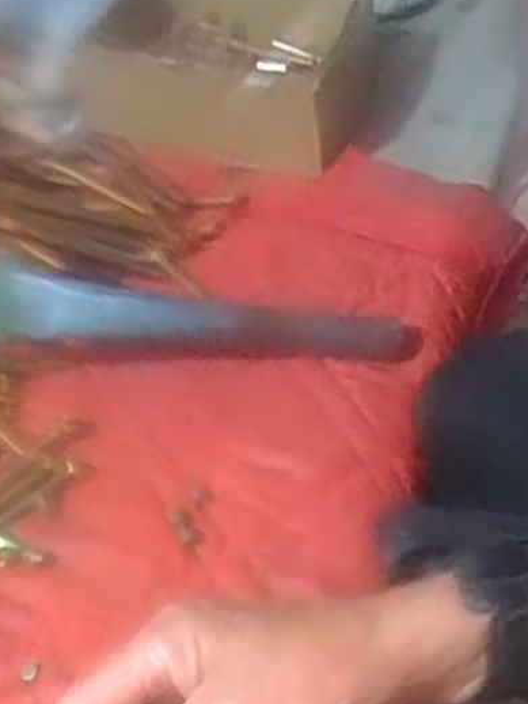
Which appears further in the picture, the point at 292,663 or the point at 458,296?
the point at 458,296

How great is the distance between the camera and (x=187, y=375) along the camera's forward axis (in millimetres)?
549

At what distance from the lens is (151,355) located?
1.829ft

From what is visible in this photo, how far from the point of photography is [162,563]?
0.465 meters

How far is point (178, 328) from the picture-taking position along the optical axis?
0.537 meters

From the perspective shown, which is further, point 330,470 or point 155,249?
point 155,249

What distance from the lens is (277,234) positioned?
2.061 ft

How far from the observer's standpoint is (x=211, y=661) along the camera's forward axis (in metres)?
0.311

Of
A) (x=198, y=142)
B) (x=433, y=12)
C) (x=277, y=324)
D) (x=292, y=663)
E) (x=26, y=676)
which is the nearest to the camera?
(x=292, y=663)

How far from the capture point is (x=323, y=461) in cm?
49.1

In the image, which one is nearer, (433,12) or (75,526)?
(75,526)

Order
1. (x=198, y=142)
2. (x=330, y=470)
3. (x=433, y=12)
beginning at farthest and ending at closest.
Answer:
(x=433, y=12) → (x=198, y=142) → (x=330, y=470)

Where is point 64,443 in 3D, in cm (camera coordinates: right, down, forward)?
(-11.2, 5.4, 53.3)

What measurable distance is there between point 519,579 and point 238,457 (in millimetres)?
217

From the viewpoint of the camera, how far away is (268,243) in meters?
0.625

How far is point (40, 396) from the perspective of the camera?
56.0 centimetres

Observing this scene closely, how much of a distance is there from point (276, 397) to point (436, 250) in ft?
0.497

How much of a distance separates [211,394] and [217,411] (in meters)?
0.013

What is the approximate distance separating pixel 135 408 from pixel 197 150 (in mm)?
233

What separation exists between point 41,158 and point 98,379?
0.202m

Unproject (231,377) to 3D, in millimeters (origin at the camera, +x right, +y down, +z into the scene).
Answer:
(-18, 16, 540)

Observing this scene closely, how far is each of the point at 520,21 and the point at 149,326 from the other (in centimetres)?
69.9

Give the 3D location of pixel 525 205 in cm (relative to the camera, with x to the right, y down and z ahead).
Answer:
(32.1, -17.3, 115.2)
